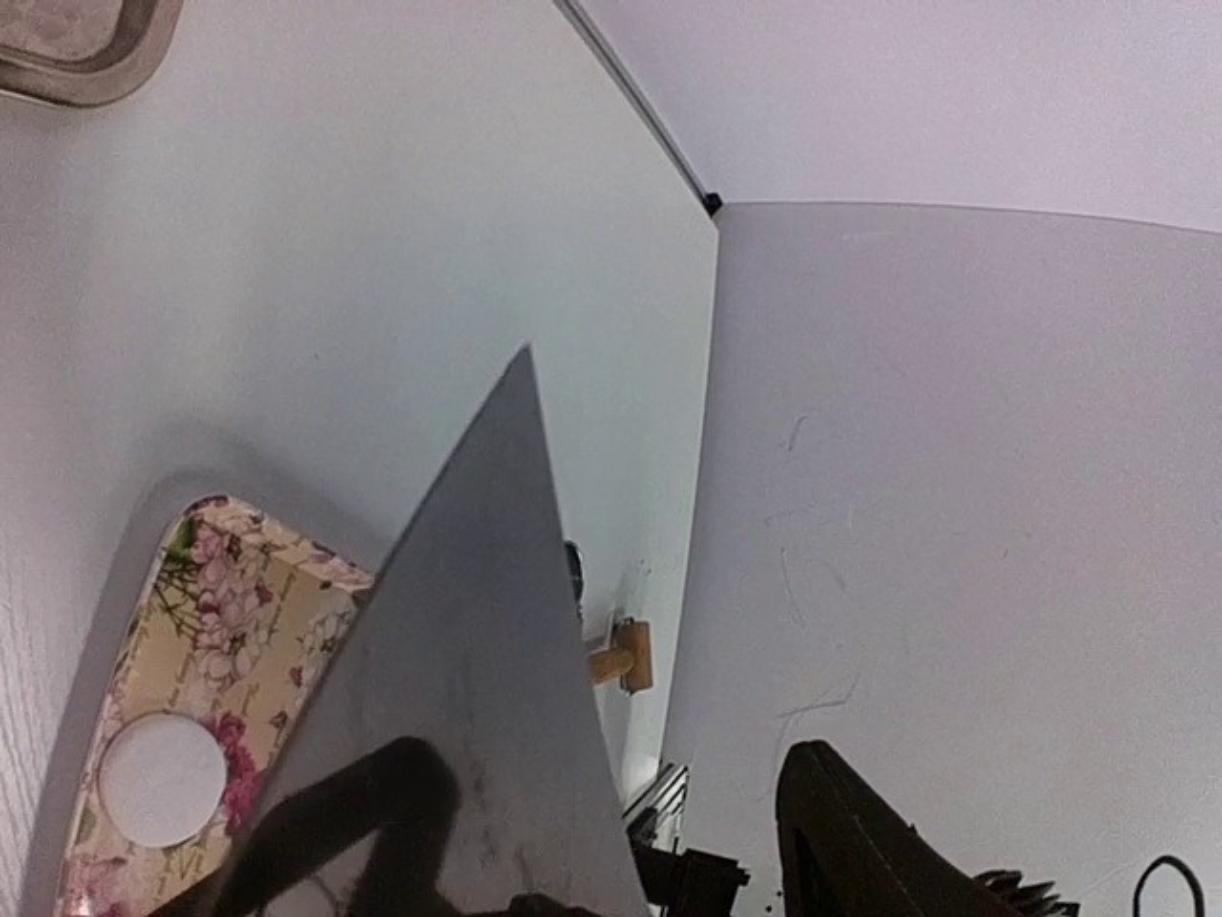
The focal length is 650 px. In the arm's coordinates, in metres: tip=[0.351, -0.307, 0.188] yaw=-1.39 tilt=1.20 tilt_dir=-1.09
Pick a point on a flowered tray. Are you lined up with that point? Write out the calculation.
Flowered tray: pixel (249, 606)
Where the gripper would land if lowered vertically: (80, 575)
Gap right in the picture ≈ 0.067 m
Gap up in the picture ≈ -0.030 m
Picture right, in the arm's axes = (cos(yaw), sin(yaw)) = (cos(-1.39), sin(-1.39)) = (0.180, -0.984)
Picture up, in the arm's axes = (-sin(yaw), cos(yaw)) = (0.984, 0.180)
Move = gap right * picture right + gap up * picture up = 0.067 * (0.180, -0.984) + (-0.030) * (0.984, 0.180) = (-0.017, -0.071) m
Target = tip + move = (0.351, -0.307) + (-0.017, -0.071) = (0.334, -0.378) m
Distance to move = sqrt((-0.017)^2 + (-0.071)^2) = 0.073 m
Lined up (within 0.02 m)? 0.073 >= 0.02, so no
